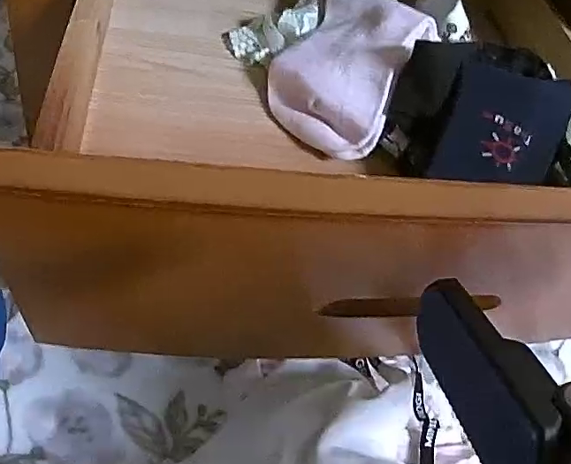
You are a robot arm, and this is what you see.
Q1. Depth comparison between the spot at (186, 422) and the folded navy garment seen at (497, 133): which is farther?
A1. The spot at (186, 422)

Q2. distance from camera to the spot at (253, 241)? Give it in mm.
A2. Roughly 187 mm

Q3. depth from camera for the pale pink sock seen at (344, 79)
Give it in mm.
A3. Roughly 304 mm

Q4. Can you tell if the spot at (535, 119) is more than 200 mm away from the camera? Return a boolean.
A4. True

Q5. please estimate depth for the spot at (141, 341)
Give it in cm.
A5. Roughly 26.3 cm

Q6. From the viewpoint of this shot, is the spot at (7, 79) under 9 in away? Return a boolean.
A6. False

